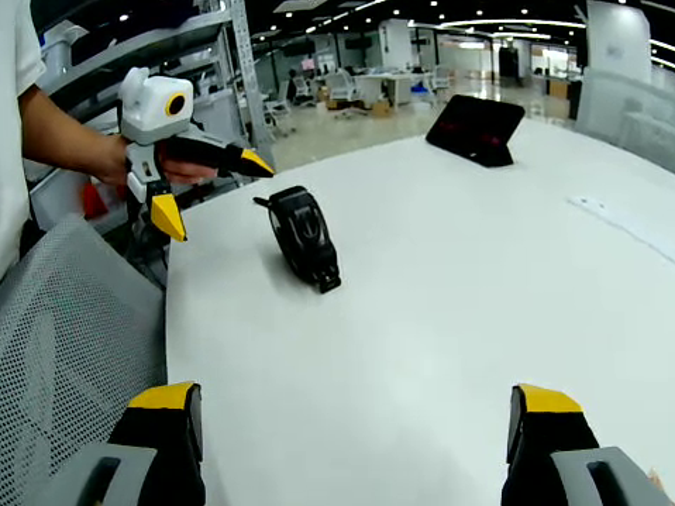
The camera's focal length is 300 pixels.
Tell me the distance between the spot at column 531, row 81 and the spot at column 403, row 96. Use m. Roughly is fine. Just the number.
2.72

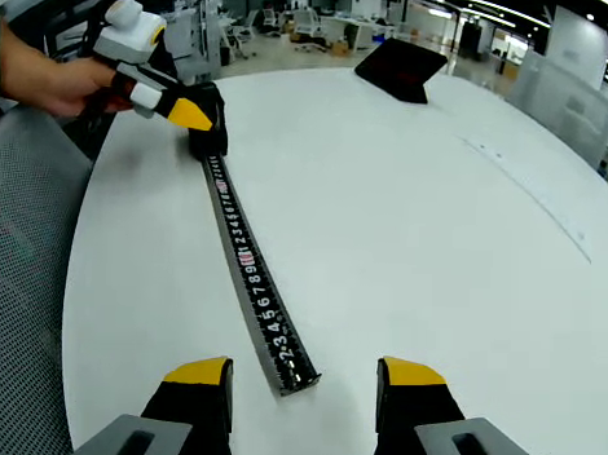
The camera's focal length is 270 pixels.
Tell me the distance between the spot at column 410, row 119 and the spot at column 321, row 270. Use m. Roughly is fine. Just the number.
0.35

